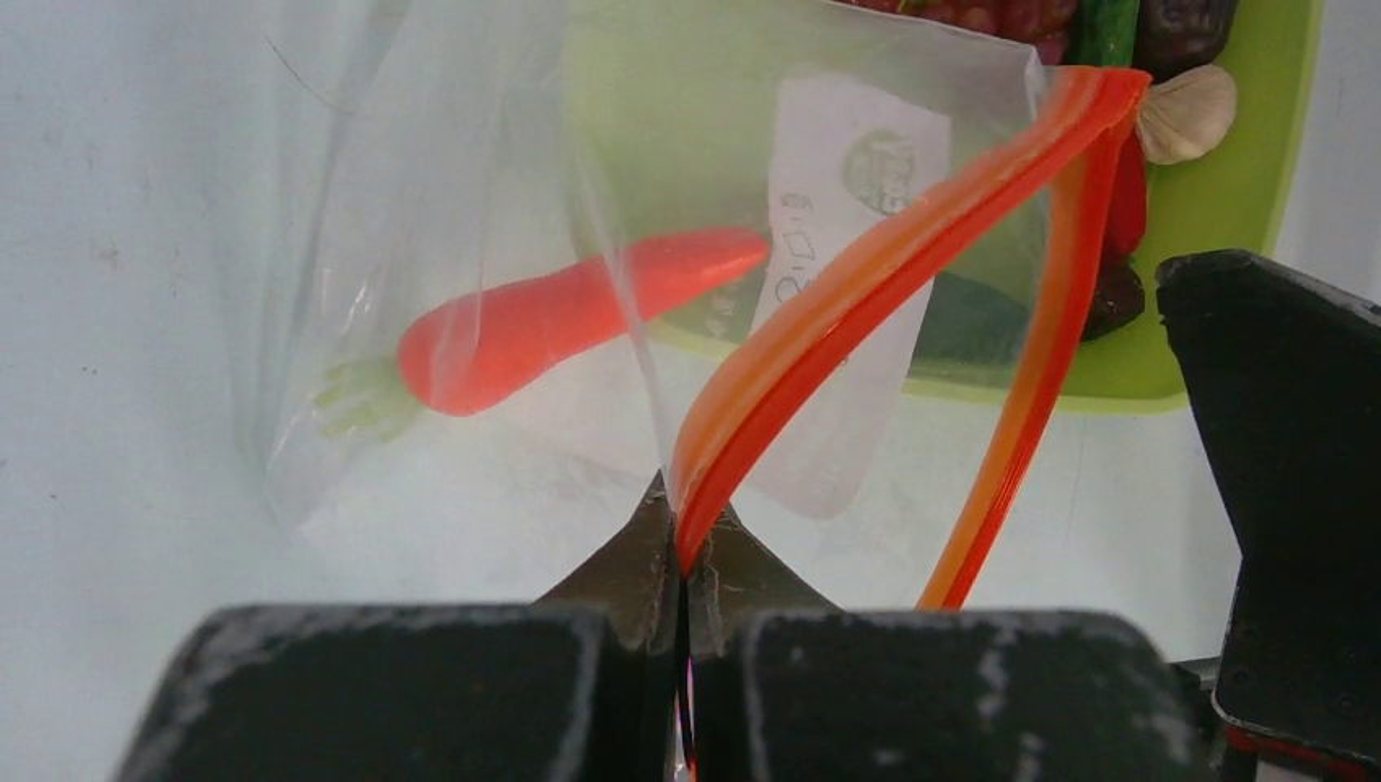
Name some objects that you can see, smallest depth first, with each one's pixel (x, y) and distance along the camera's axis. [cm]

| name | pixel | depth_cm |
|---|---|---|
| toy garlic bulb | [1183, 118] | 35.9 |
| green plastic tray | [1236, 194] | 36.4 |

